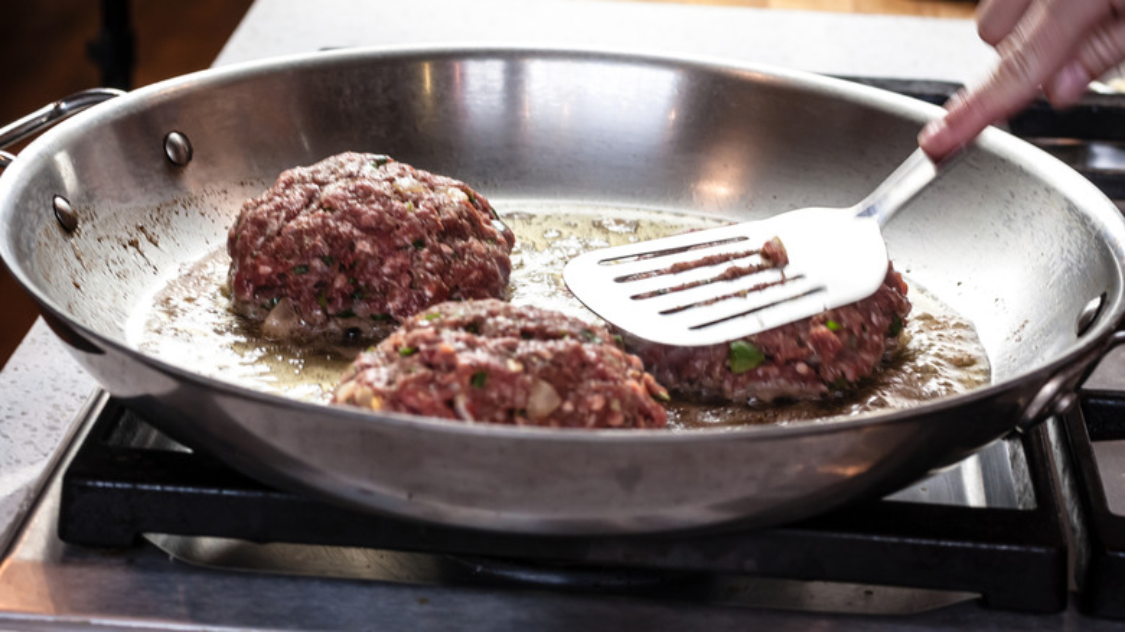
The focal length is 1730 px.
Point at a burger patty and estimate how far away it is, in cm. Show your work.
Position in the image: (505, 370)
Edges: (355, 361), (667, 393)
Size in the image = √((667 - 355)² + (393 - 361)²) = 314 px
Actual size ≈ 9.2 cm
Distance from the camera = focal length · actual size / size in the image = 1730 · 9.2 / 314 = 50.7 cm
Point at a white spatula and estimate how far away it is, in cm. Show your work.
Position in the image: (742, 274)
Edges: (592, 309), (958, 153)
Size in the image = √((958 - 592)² + (309 - 153)²) = 398 px
Actual size ≈ 14.0 cm
Distance from the camera = focal length · actual size / size in the image = 1730 · 14.0 / 398 = 60.9 cm
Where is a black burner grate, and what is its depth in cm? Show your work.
Position in the image: (788, 551)
Edges: (67, 494), (1062, 559)
Size in the image = √((1062 - 67)² + (559 - 494)²) = 997 px
Actual size ≈ 28.3 cm
Distance from the camera = focal length · actual size / size in the image = 1730 · 28.3 / 997 = 49.1 cm
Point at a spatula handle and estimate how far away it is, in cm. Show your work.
Position in the image: (903, 186)
Edges: (860, 217), (962, 152)
Size in the image = √((962 - 860)² + (217 - 152)²) = 121 px
Actual size ≈ 4.3 cm
Distance from the camera = focal length · actual size / size in the image = 1730 · 4.3 / 121 = 61.5 cm
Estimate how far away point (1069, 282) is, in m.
0.609
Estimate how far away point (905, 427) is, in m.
0.462
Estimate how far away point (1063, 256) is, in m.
0.618
